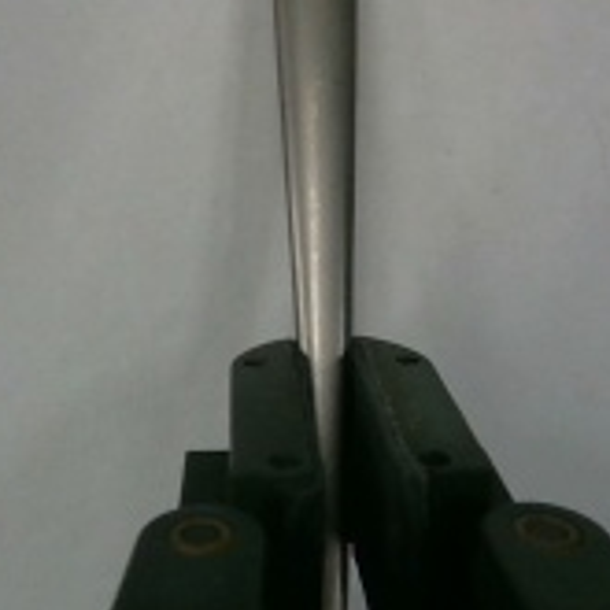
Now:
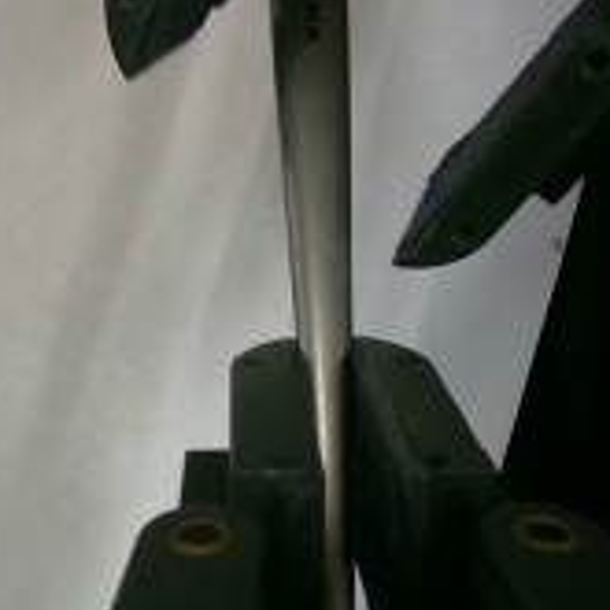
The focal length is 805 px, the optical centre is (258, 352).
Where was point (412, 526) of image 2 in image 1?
on the gripper
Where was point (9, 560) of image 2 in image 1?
[409, 267]
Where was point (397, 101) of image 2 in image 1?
out of view
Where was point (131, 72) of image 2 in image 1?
moved
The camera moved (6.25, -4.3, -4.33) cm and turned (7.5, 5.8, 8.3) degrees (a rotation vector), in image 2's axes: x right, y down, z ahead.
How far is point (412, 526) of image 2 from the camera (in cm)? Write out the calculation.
Match in image 1: it moves with the camera, so can't triangulate
Estimated depth ≈ 7.2 cm
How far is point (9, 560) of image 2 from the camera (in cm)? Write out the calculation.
Match in image 1: (409, 267)
Lens distortion: small
With the camera's turn undone = (409, 267) rotated by (-7.5, -5.8, -8.3) degrees = (319, 358)
Disparity in x = 319 - 9 = 310 px
Pixels from centre = 319 - 258 = 61 px
Depth = (focal length · move right - pixels from centre · move ahead) / disparity = (805 · 6.25 - 61 · (-4.33)) / 310 = (5031.25 - (-264.13)) / 310 = 5295.38 / 310 = 17.1 cm
